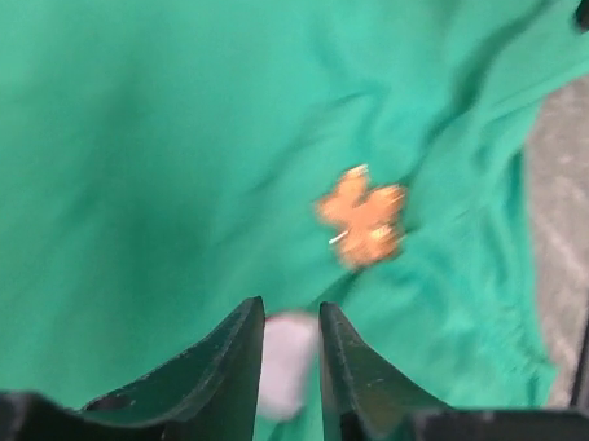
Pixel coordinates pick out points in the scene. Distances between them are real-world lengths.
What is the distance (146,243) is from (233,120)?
2.49 inches

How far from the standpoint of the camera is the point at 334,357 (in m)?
0.10

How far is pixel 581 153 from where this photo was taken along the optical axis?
0.32m

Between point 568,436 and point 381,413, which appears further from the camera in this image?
point 381,413

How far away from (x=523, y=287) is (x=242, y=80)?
7.32 inches

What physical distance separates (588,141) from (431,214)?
15.7cm

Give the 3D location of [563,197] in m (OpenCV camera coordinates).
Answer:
(0.165, -0.014, 0.305)

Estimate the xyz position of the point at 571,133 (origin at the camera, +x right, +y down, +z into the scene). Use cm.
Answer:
(17.2, -5.4, 31.2)

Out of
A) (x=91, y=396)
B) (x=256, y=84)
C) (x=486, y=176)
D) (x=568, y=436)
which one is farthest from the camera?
(x=486, y=176)

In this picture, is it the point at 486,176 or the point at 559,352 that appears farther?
the point at 559,352

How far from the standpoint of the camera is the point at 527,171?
0.29 metres

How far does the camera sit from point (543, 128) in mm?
301

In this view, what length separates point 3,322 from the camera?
0.578 ft

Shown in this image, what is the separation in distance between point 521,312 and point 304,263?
5.43 inches

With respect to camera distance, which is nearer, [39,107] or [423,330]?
[39,107]

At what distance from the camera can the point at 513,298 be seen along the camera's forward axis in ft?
0.90

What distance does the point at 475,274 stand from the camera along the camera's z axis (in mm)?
265

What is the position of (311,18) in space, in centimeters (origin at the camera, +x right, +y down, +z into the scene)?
(0.8, -9.0, 23.2)

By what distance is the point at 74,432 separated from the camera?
41 mm

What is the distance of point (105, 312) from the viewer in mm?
188

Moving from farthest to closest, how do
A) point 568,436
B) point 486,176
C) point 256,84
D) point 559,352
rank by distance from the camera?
point 559,352
point 486,176
point 256,84
point 568,436

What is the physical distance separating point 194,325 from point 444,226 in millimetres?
123

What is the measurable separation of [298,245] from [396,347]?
6.4 centimetres
